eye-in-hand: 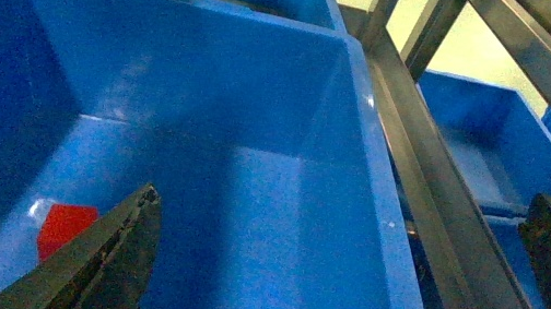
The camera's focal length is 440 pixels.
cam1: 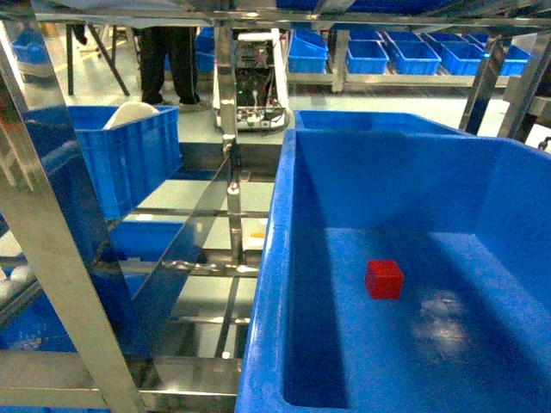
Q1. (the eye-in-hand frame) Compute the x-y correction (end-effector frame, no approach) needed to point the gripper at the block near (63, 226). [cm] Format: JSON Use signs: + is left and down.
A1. {"left_cm": 20.3, "down_cm": 18.7}

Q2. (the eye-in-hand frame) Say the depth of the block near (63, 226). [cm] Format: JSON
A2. {"value_cm": 34.4}

